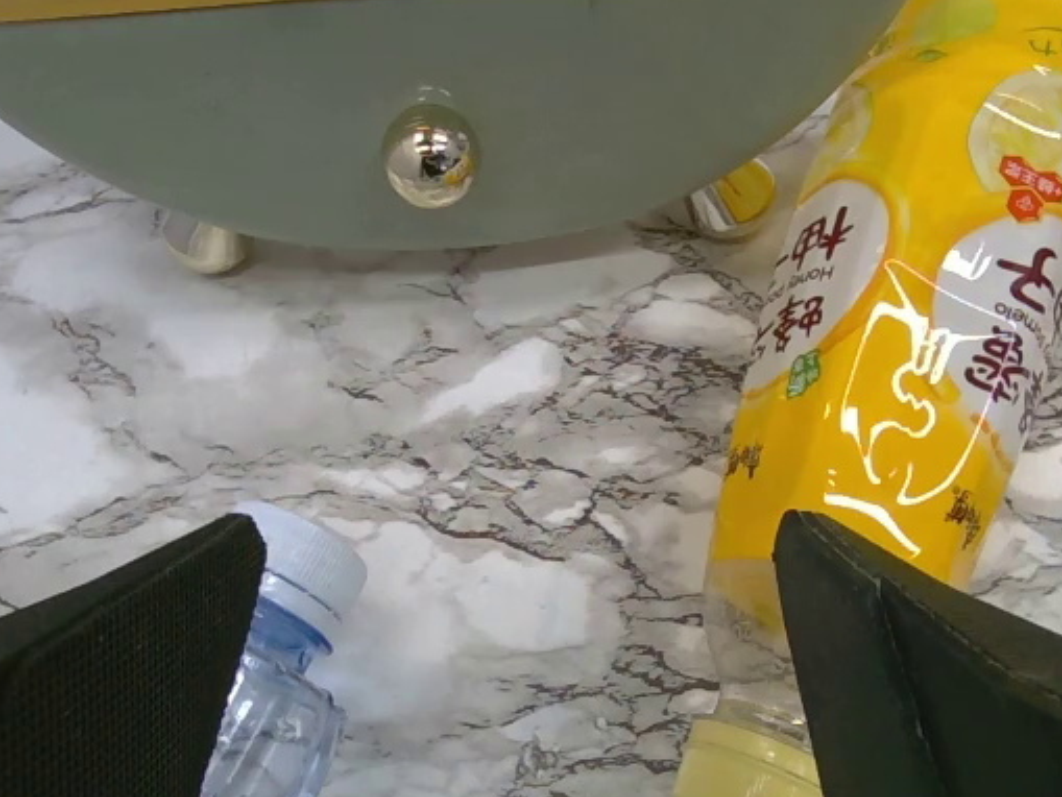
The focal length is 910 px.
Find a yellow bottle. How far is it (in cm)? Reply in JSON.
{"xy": [919, 326], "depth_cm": 17.5}
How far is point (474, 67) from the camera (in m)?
0.196
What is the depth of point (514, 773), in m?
0.190
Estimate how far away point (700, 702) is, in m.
0.196
